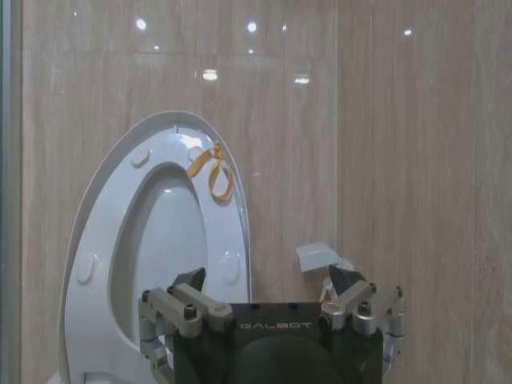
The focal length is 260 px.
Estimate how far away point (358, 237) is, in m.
0.68
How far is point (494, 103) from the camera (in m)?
0.29
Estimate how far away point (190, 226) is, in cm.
60.5
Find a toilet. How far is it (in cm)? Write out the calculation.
Position in the image: (154, 223)
Opposite edges: (70, 240), (249, 266)
Span in the image = √((249 - 70)² + (266 - 240)²) = 181 px
Real span ≈ 38.6 cm
Distance = focal length · real span / span in the image = 260 · 38.6 / 181 = 55.4 cm
